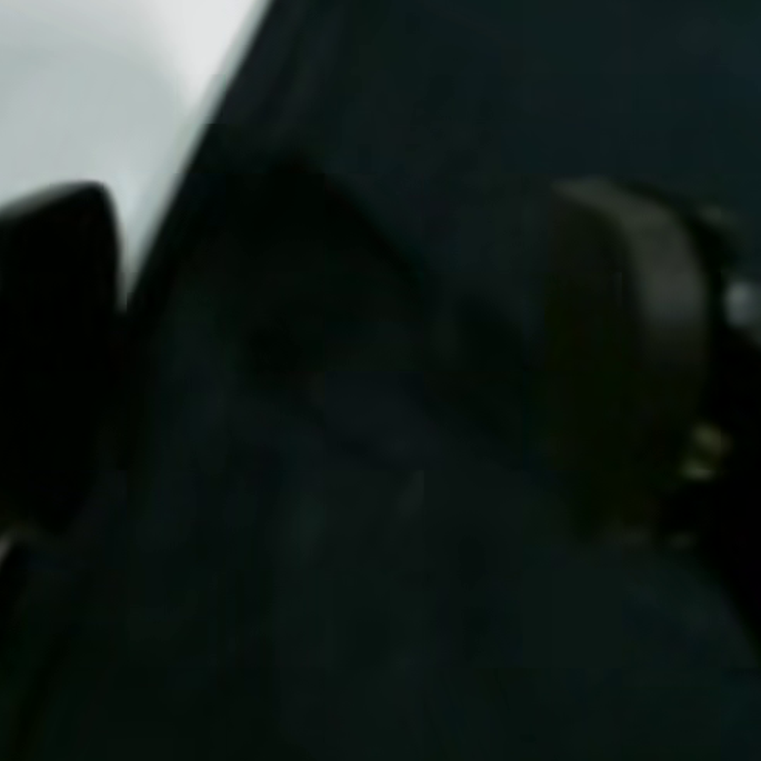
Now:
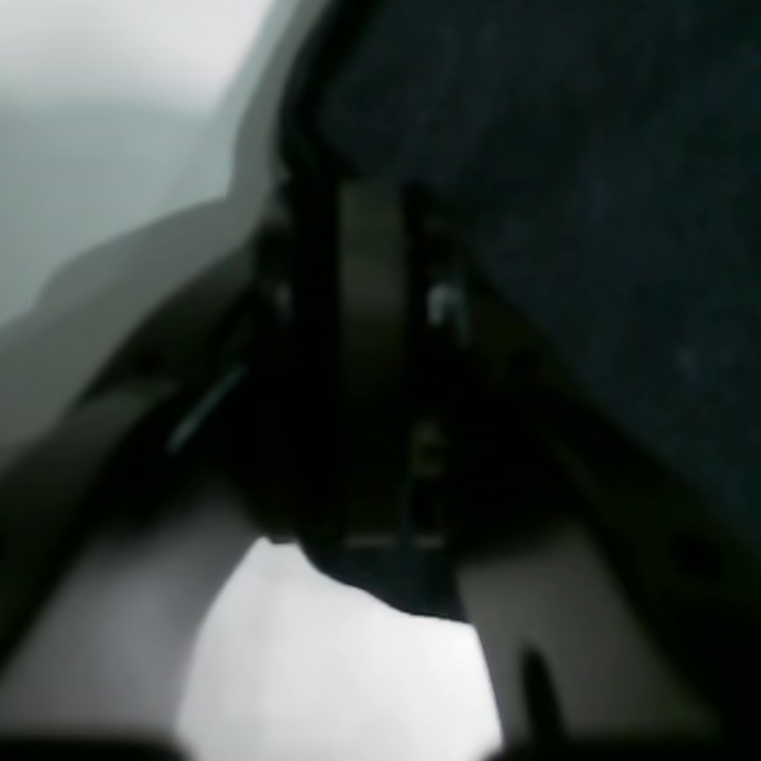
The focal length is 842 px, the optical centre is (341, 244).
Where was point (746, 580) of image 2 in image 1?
on the gripper
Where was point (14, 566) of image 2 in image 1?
on the gripper
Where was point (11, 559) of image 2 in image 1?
on the gripper
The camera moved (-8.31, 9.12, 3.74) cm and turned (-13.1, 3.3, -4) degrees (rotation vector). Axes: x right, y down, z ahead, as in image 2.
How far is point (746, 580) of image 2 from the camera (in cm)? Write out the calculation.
Same point in image 1: it moves with the camera, so can't triangulate
Depth by eye ≈ 6.0 cm
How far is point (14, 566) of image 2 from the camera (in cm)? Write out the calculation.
Same point in image 1: it moves with the camera, so can't triangulate
Depth by eye ≈ 6.0 cm
